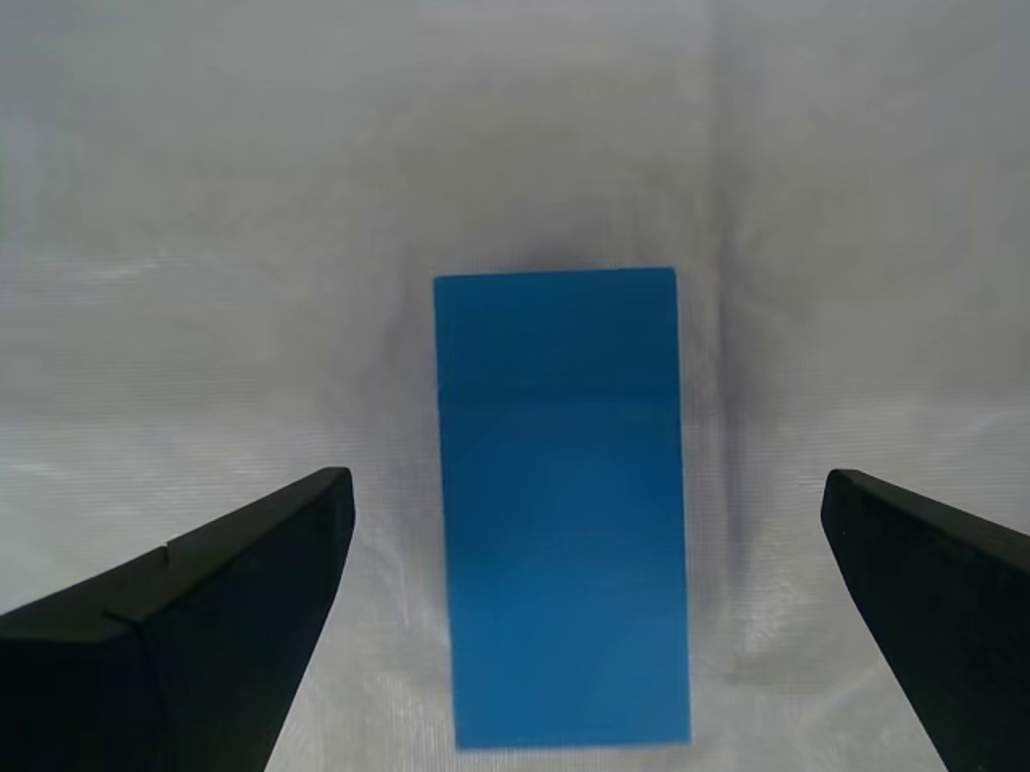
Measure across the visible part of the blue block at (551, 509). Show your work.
Real span ~ 3.9 cm
Edge pixels: (444, 513), (682, 505)
Span in pixels = sqrt((682 - 444)**2 + (513 - 505)**2) = 238 px
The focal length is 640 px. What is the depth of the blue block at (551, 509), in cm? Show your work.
Depth = focal length * real span / span in pixels = 640 * 3.9 / 238 = 10.5 cm
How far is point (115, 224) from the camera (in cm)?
13.9
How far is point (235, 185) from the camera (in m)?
0.138
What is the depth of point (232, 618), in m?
0.071
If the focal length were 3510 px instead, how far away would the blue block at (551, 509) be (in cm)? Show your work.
Depth = focal length * real span / span in pixels = 3510 * 3.9 / 238 = 57.5 cm
